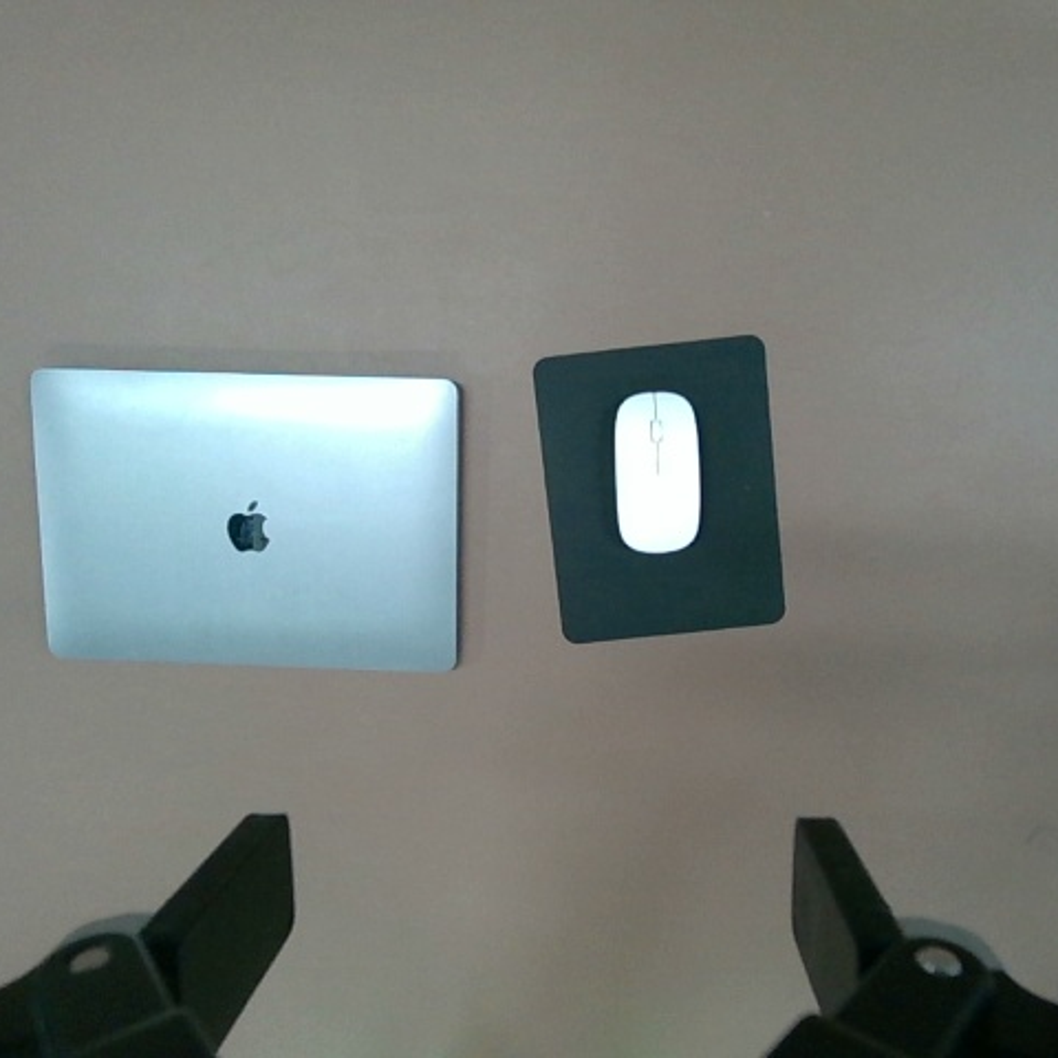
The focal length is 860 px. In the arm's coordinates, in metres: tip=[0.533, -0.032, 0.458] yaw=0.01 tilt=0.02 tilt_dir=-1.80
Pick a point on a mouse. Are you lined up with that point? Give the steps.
Mouse: pixel (655, 428)
Where the gripper would land: (585, 556)
Error right in the image ≈ 0.051 m
Error up in the image ≈ 0.090 m
Image right, in the arm's axes = (cos(yaw), sin(yaw)) = (cos(0.01), sin(0.01)) = (1.000, 0.010)
Image up, in the arm's axes = (-sin(yaw), cos(yaw)) = (-0.010, 1.000)
Move = error right * image right + error up * image up = 0.051 * (1.000, 0.010) + 0.090 * (-0.010, 1.000) = (0.050, 0.091) m
Goal = tip + move = (0.533, -0.032) + (0.050, 0.091) = (0.583, 0.059) m
Length of the move = sqrt(0.050^2 + 0.091^2) = 0.104 m
Lined up (within 0.02 m)? 0.104 >= 0.02, so no
